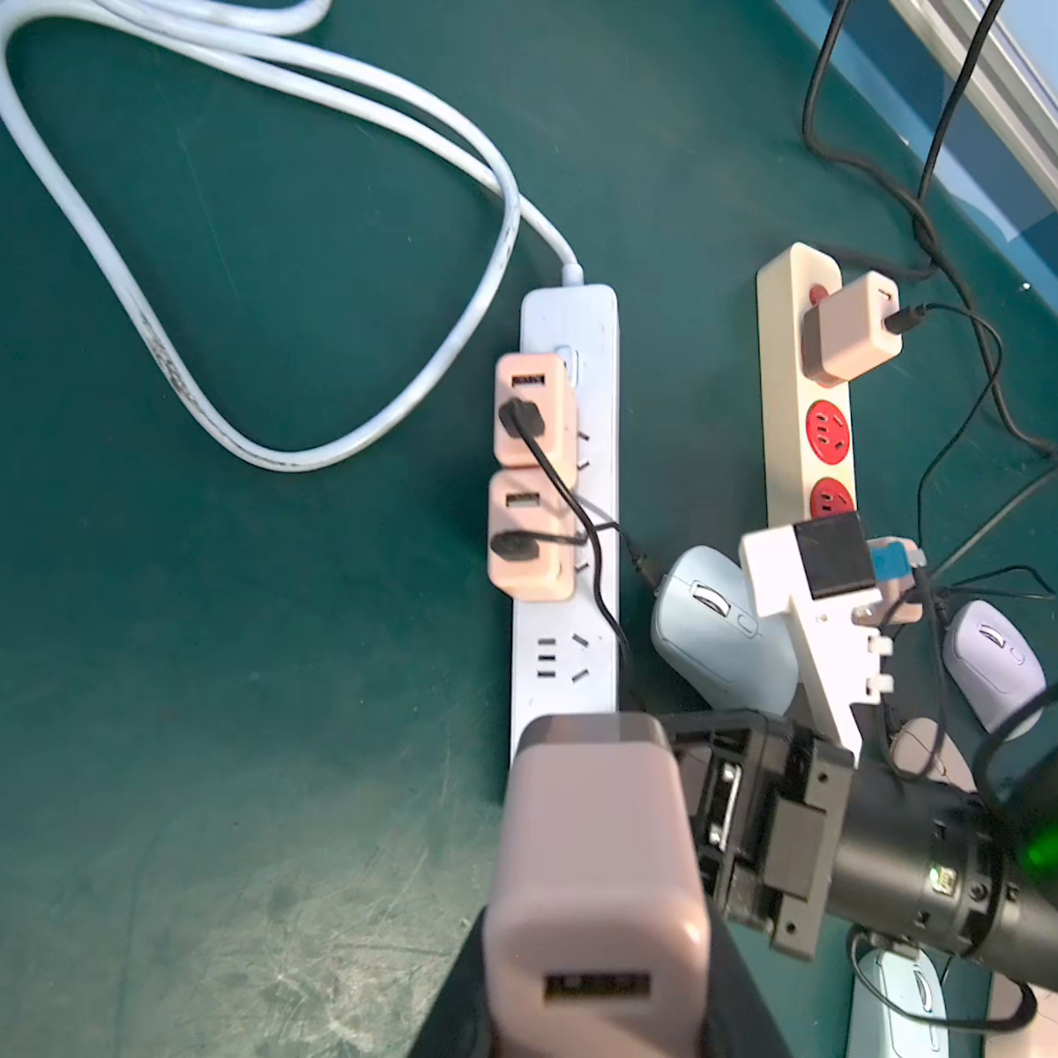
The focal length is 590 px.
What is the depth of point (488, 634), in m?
0.263
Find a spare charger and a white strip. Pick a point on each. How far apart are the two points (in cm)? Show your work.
Spare charger: at (597, 861), depth ~ 7.3 cm
White strip: at (563, 659), depth ~ 24.6 cm
Difference in the image plane ~ 1.3 cm
Depth difference = 24.6 - 7.3 = 17.3 cm
Distance = sqrt(difference in the image plane**2 + depth difference**2) = sqrt(1.3**2 + 17.3**2) = 17.3 cm
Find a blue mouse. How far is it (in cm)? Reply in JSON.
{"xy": [714, 631], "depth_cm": 28.4}
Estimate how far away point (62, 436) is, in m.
0.199
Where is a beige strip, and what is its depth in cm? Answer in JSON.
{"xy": [784, 431], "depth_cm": 34.5}
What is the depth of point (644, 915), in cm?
6.8
